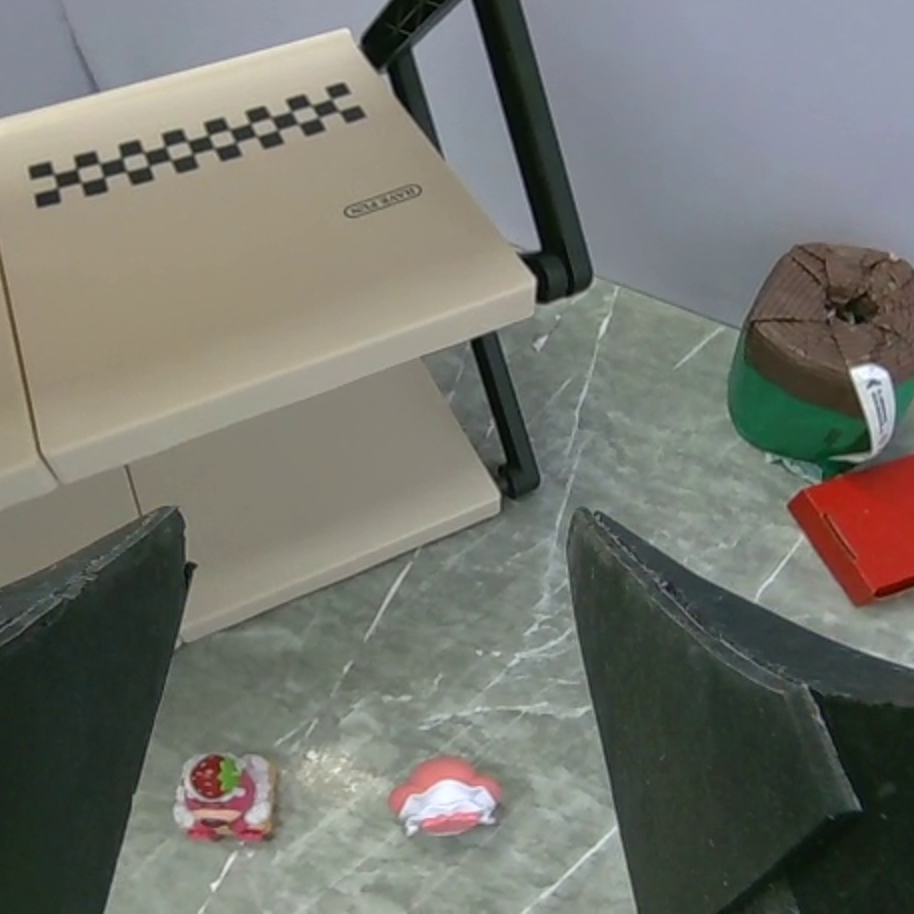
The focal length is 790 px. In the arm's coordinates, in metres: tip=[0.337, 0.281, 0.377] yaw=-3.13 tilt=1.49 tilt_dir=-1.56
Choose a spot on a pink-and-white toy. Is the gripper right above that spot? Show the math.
Pink-and-white toy: pixel (443, 799)
Going straight down, the gripper lands at: (417, 811)
Offset right in the picture: about 0.014 m
Offset up in the picture: about 0.006 m
Picture right, in the arm's axes = (cos(yaw), sin(yaw)) = (cos(-3.13), sin(-3.13)) = (-1.000, -0.012)
Picture up, in the arm's axes = (-sin(yaw), cos(yaw)) = (0.012, -1.000)
Move = offset right * picture right + offset up * picture up = 0.014 * (-1.000, -0.012) + 0.006 * (0.012, -1.000) = (-0.014, -0.006) m
Target = tip + move = (0.337, 0.281) + (-0.014, -0.006) = (0.323, 0.275) m
Distance to move = sqrt((-0.014)^2 + (-0.006)^2) = 0.015 m
Lined up (within 0.02 m)? 0.015 < 0.02, so yes
